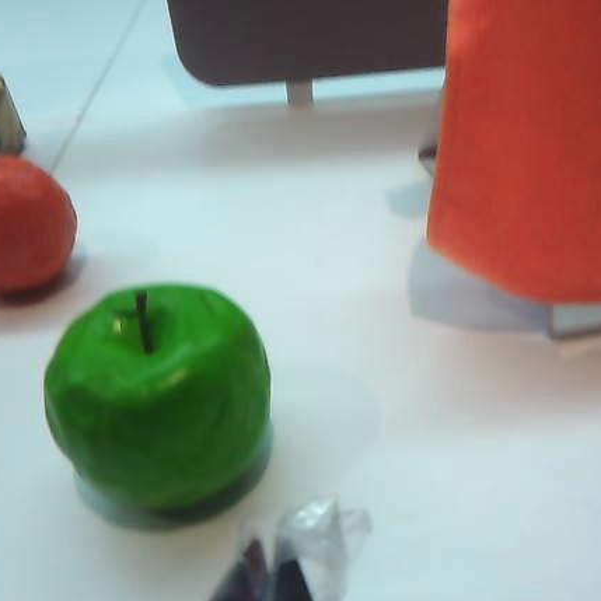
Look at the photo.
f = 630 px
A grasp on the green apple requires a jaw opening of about eight centimetres.
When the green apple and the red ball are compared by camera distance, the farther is the red ball.
